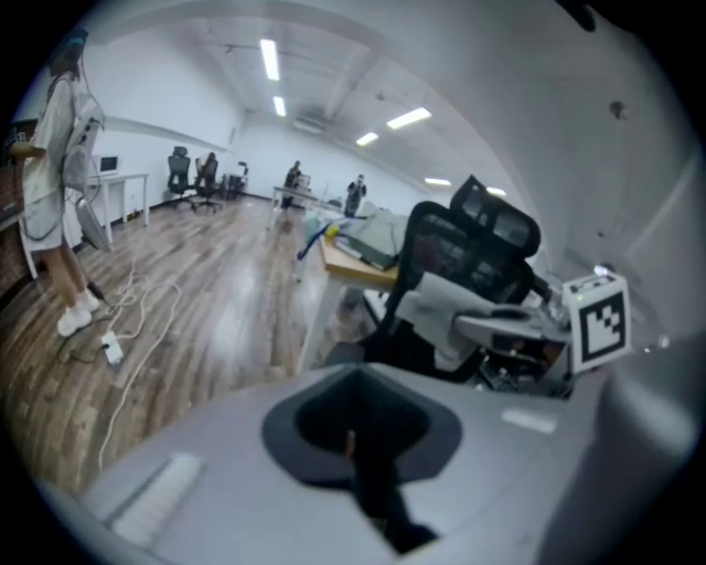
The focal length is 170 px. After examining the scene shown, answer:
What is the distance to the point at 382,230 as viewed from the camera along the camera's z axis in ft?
2.083

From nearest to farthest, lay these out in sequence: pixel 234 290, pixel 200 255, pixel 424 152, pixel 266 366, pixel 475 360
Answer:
pixel 475 360, pixel 266 366, pixel 234 290, pixel 200 255, pixel 424 152

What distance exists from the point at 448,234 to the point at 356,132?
18.493ft

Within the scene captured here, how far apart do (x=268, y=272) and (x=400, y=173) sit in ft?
18.432

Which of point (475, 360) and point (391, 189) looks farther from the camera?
point (391, 189)

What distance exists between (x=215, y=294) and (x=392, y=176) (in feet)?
19.620

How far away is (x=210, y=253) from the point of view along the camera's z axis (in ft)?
4.860

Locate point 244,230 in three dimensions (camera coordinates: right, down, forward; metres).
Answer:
(-1.758, -0.872, 2.316)

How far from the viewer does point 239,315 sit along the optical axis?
102.4 centimetres

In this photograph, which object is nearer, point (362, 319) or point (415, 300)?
point (415, 300)

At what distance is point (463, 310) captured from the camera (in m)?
0.182

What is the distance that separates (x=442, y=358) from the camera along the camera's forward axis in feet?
0.728

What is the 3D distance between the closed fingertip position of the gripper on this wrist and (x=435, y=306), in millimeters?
139

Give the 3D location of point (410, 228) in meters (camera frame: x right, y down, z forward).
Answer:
(0.164, -0.158, 0.446)

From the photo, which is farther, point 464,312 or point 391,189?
point 391,189

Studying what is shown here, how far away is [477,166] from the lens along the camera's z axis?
297.5cm

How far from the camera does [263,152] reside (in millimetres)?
3955

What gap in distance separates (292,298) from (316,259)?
3.214 feet

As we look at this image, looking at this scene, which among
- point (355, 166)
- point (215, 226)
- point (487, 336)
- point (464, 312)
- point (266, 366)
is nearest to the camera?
point (487, 336)

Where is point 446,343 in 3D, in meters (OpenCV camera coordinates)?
(0.132, 0.085, 0.210)

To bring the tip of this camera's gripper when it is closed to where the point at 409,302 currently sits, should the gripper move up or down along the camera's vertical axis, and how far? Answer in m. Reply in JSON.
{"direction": "up", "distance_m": 0.025}

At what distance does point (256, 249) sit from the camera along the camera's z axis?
6.273 ft

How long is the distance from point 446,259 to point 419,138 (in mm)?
4625

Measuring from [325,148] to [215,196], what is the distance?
11.829ft

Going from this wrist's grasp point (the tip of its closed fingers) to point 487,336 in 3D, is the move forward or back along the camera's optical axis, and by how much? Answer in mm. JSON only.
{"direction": "forward", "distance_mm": 39}

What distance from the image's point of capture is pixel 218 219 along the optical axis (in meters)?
2.359

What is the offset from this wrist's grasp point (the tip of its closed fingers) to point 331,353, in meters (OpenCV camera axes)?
(-0.054, 0.094, 0.222)
